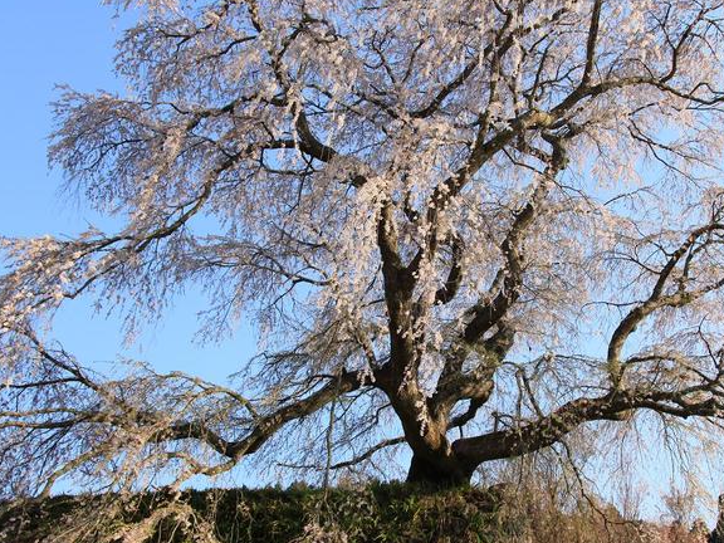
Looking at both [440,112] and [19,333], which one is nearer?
[19,333]

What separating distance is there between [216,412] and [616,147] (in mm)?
5423

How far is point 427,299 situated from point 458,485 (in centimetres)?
272

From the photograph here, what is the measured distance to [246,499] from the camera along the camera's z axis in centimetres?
889

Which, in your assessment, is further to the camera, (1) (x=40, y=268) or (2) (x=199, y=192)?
(2) (x=199, y=192)

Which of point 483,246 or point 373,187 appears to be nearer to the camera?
point 373,187

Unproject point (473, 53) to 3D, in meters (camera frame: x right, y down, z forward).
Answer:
(1.17, -2.29, 8.79)

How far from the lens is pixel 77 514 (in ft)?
22.2

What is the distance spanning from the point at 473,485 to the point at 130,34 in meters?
5.96

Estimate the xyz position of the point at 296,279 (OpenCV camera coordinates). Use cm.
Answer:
(-72, 9, 933)

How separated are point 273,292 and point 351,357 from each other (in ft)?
4.44

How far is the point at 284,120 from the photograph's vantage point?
26.8 ft

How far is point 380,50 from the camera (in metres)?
8.94

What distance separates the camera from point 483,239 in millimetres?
8238

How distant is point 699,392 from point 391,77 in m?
4.48

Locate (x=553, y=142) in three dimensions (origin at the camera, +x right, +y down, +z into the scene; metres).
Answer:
(2.02, -1.36, 8.73)

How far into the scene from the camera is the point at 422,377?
7.75 m

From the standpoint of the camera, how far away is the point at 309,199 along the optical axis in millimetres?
8386

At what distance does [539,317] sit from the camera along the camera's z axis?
958 centimetres

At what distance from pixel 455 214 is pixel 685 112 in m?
3.53

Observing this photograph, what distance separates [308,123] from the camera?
333 inches
